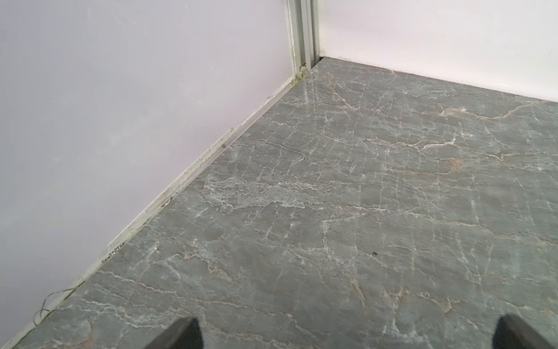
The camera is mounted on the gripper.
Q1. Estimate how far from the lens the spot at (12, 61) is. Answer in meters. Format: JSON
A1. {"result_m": 0.227}

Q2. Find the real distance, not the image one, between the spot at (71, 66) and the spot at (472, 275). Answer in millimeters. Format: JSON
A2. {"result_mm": 319}

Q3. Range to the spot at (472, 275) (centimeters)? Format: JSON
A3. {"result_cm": 19.0}

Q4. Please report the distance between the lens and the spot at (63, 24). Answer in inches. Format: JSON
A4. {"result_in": 9.5}

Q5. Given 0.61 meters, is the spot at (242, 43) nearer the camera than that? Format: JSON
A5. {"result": true}

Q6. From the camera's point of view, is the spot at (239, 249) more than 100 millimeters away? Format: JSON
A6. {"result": true}

